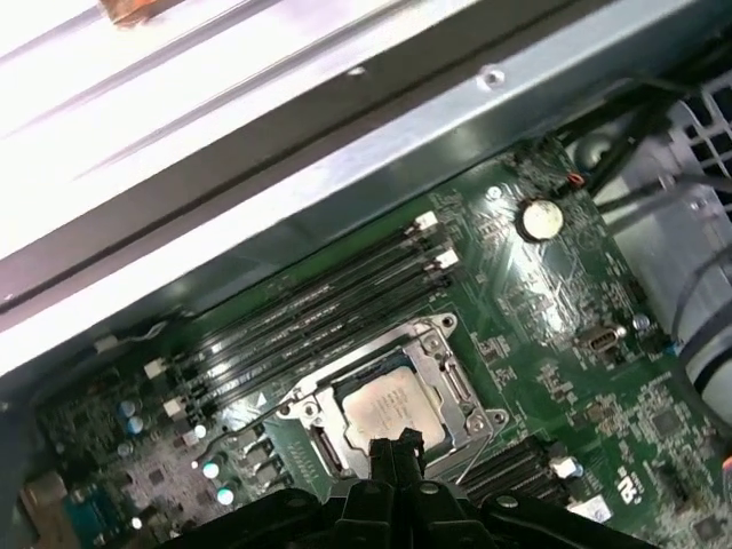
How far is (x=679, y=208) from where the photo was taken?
0.247 m

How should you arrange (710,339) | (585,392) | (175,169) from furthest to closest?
(585,392) > (710,339) > (175,169)

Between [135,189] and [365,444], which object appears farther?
[365,444]

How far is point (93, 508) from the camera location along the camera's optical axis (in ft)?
0.740

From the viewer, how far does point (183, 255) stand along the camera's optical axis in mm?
82

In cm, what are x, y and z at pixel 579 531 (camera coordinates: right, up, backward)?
(4.5, -5.3, -9.5)

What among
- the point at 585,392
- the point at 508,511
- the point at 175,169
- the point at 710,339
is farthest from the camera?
the point at 585,392

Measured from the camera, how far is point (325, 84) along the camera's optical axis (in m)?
0.080

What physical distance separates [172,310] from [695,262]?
0.279 m

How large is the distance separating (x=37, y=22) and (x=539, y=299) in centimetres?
31.3

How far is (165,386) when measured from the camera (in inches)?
8.45

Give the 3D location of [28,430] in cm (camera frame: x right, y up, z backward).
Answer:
(-14.4, -6.4, -19.2)

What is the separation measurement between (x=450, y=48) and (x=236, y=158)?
4.3 centimetres

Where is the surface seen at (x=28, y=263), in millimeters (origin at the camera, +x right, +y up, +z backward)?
(-60, 3, -81)

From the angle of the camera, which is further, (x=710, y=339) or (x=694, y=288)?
(x=694, y=288)

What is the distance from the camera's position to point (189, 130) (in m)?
0.250

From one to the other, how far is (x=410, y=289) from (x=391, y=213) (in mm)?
40

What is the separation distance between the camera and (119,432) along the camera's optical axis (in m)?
0.232

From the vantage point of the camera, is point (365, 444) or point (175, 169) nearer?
point (175, 169)

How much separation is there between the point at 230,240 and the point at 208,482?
0.637 feet

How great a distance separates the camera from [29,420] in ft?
0.638

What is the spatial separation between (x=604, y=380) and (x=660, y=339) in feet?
0.117

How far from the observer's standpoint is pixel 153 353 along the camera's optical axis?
23.1 centimetres
